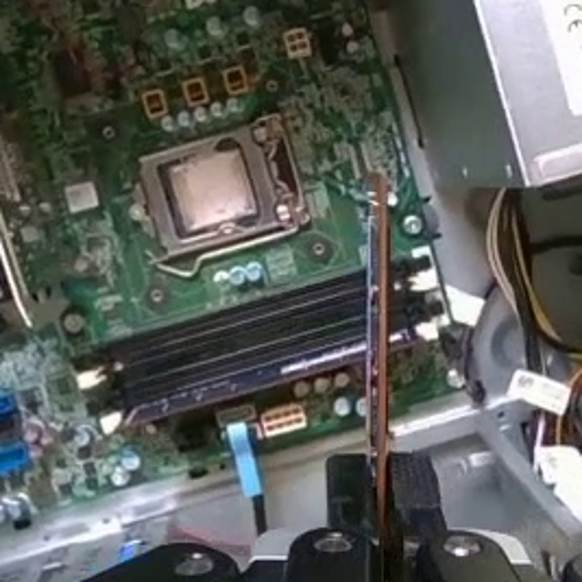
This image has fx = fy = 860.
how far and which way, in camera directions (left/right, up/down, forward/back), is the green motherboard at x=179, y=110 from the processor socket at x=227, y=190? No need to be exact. Left: 0.02m; up: 0.04m; forward: 0.00m
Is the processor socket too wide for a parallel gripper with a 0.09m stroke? Nope
